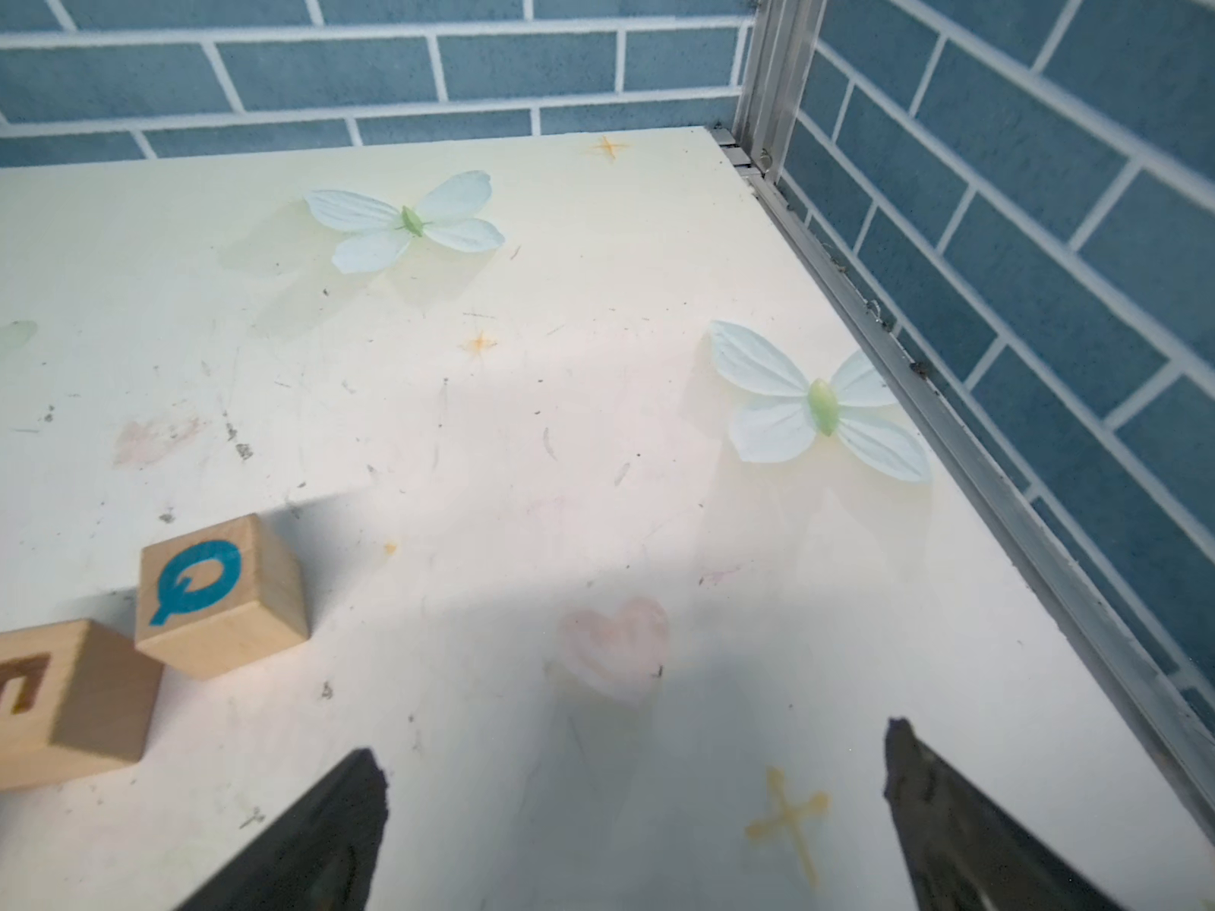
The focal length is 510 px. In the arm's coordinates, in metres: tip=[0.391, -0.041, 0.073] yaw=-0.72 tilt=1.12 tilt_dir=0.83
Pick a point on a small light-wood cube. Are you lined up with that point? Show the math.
Small light-wood cube: pixel (222, 602)
Where the gripper would land if lowered straight down: (611, 804)
Gap right in the image ~ -0.107 m
Gap up in the image ~ 0.038 m
Image right, in the arm's axes = (cos(yaw), sin(yaw)) = (cos(-0.72), sin(-0.72)) = (0.752, -0.659)
Image up, in the arm's axes = (-sin(yaw), cos(yaw)) = (0.659, 0.752)
Move = gap right * image right + gap up * image up = -0.107 * (0.752, -0.659) + 0.038 * (0.659, 0.752) = (-0.055, 0.099) m
Goal = tip + move = (0.391, -0.041) + (-0.055, 0.099) = (0.336, 0.058) m
Distance to move = sqrt((-0.055)**2 + 0.099**2) = 0.113 m
Lined up (within 0.02 m)? 0.113 >= 0.02, so no
